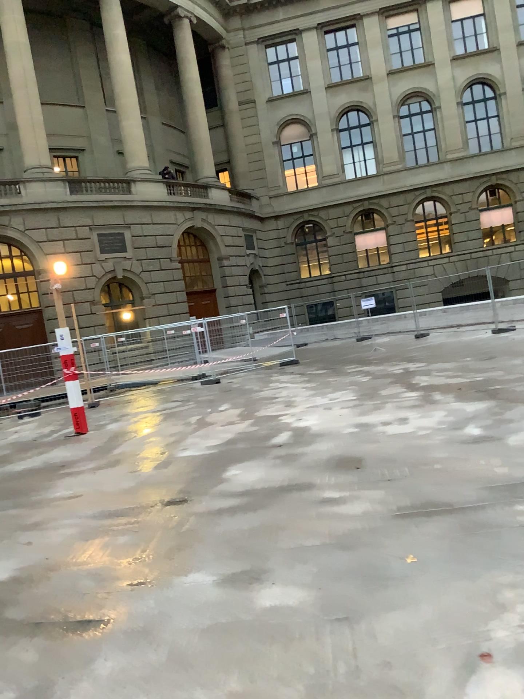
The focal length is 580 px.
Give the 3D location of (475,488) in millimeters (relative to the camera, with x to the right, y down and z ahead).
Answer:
(1558, 1068, 4211)

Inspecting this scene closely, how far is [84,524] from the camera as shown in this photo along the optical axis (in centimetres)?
478

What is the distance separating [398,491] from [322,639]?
2026mm

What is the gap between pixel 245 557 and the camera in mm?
3582

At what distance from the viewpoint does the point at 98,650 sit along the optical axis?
2.77 m

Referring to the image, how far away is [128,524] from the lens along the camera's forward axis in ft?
15.2

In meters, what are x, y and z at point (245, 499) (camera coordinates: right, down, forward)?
(-0.13, 1.31, 4.80)

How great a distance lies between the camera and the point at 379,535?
11.8 feet

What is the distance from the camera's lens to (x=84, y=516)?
4996 millimetres

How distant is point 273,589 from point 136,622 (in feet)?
2.37

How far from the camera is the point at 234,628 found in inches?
109

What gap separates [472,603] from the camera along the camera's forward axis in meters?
2.65

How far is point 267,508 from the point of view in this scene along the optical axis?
4.49 metres

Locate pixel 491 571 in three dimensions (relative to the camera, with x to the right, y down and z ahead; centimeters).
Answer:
(117, 116, 294)
